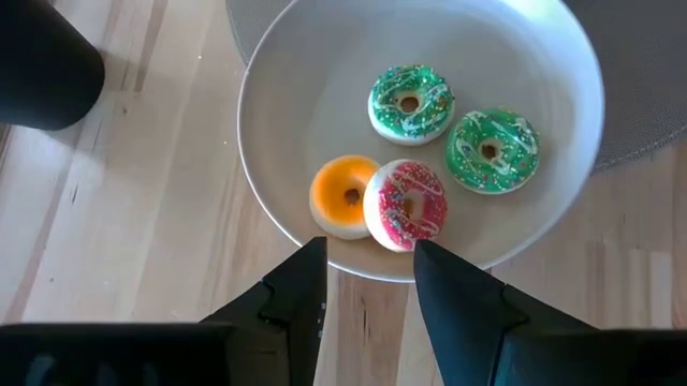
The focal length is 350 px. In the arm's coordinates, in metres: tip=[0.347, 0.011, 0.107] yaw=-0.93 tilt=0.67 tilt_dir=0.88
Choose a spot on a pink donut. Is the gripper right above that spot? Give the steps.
Pink donut: at (407, 204)
Going straight down, the gripper lands at: (392, 273)
Error right in the image: about 0.009 m
Error up in the image: about 0.033 m
Image right, in the arm's axes = (cos(yaw), sin(yaw)) = (cos(-0.93), sin(-0.93)) = (0.598, -0.802)
Image up, in the arm's axes = (-sin(yaw), cos(yaw)) = (0.802, 0.598)
Move = error right * image right + error up * image up = 0.009 * (0.598, -0.802) + 0.033 * (0.802, 0.598) = (0.032, 0.013) m
Target = tip + move = (0.347, 0.011) + (0.032, 0.013) = (0.379, 0.024) m
Length of the move = sqrt(0.032^2 + 0.013^2) = 0.035 m
Lined up (within 0.02 m)? 0.035 >= 0.02, so no
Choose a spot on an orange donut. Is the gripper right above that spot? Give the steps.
Orange donut: at (346, 196)
Going straight down, the gripper lands at: (392, 273)
Error right in the image: about -0.025 m
Error up in the image: about 0.044 m
Image right, in the arm's axes = (cos(yaw), sin(yaw)) = (cos(-0.93), sin(-0.93)) = (0.598, -0.802)
Image up, in the arm's axes = (-sin(yaw), cos(yaw)) = (0.802, 0.598)
Move = error right * image right + error up * image up = -0.025 * (0.598, -0.802) + 0.044 * (0.802, 0.598) = (0.020, 0.046) m
Target = tip + move = (0.347, 0.011) + (0.020, 0.046) = (0.367, 0.057) m
Length of the move = sqrt(0.020^2 + 0.046^2) = 0.050 m
Lined up (within 0.02 m)? 0.050 >= 0.02, so no
